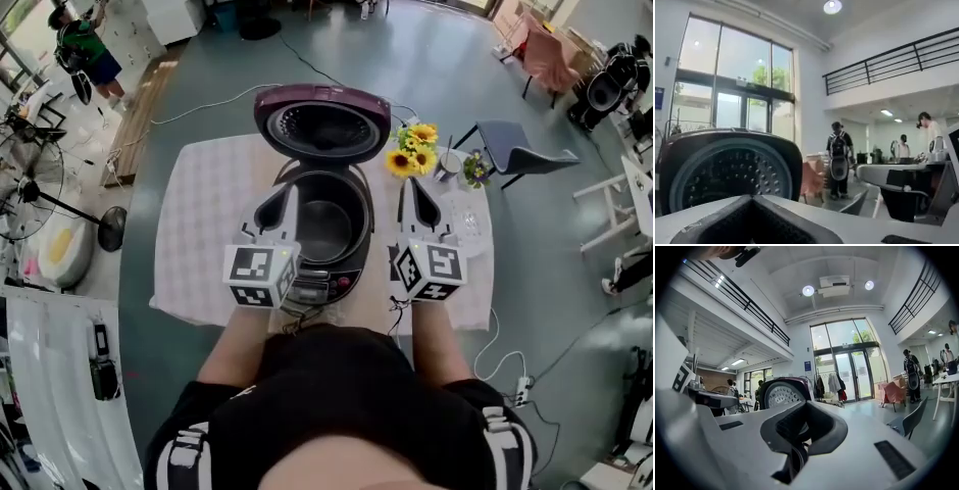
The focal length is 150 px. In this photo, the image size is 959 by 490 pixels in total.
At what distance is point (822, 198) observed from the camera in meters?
3.16

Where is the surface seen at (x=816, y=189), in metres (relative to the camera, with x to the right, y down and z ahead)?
(0.236, 1.262, 2.782)

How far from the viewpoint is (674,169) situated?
145 millimetres

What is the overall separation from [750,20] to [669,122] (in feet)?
11.62

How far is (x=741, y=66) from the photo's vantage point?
11.551 ft

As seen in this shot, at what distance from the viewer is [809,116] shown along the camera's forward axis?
4862 mm

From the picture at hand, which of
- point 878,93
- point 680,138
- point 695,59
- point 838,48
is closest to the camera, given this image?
point 680,138

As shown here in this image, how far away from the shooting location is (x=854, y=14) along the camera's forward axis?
185.64 inches

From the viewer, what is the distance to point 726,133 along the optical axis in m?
0.20

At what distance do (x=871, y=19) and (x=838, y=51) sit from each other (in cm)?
157.7

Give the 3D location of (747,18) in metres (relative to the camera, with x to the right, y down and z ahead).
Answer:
(-1.455, -2.988, 3.486)

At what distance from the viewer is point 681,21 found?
2.18 meters

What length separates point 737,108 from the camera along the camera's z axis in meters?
3.35

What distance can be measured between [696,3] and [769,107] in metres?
3.48

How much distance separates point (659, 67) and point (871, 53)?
18.379ft

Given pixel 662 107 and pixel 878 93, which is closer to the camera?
pixel 662 107

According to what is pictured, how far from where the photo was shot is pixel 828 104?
5.36m

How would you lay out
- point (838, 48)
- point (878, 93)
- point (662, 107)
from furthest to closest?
1. point (838, 48)
2. point (878, 93)
3. point (662, 107)

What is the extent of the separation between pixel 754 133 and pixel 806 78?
4.93m

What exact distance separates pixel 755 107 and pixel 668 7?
340.5 cm

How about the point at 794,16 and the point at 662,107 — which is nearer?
the point at 662,107

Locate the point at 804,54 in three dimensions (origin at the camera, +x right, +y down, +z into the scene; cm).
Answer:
(-0.4, -233.5, 508.1)

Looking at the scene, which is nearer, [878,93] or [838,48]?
[878,93]
